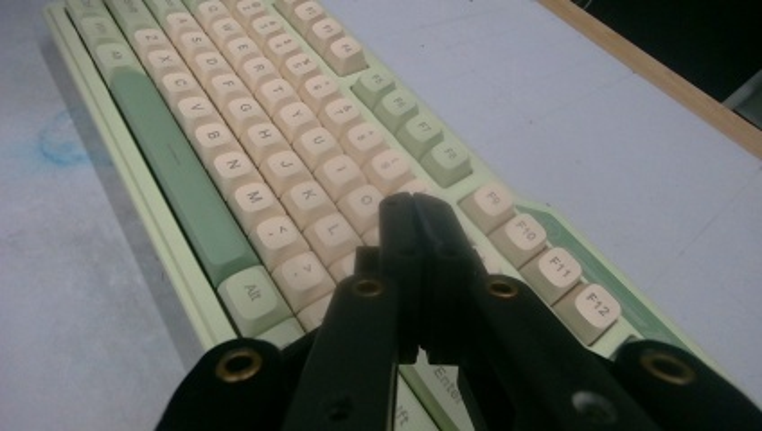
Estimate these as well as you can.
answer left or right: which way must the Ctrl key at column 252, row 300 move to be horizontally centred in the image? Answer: Right
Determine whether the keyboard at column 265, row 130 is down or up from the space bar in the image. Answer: Up
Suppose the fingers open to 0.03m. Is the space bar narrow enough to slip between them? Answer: Yep
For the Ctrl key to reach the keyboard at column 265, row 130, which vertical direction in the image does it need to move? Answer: Up
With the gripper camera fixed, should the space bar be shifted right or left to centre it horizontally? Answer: Right
